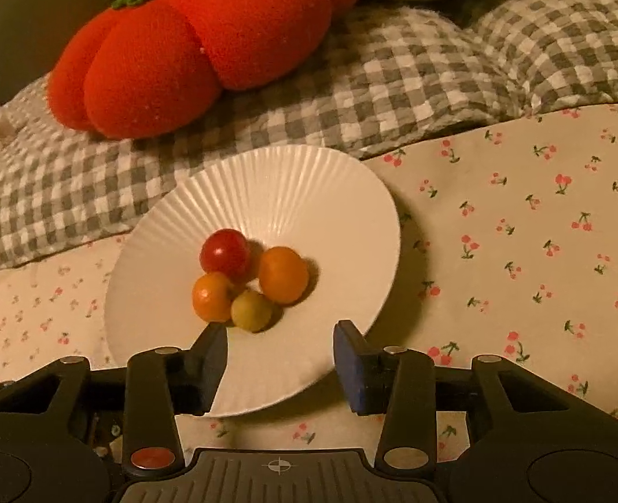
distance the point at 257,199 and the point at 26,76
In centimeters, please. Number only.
82.2
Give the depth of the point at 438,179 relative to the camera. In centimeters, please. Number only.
30.4
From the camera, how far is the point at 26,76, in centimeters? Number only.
77.0
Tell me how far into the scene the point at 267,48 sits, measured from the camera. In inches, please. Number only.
12.5
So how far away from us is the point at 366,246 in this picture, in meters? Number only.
0.262
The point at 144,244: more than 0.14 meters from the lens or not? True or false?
True.
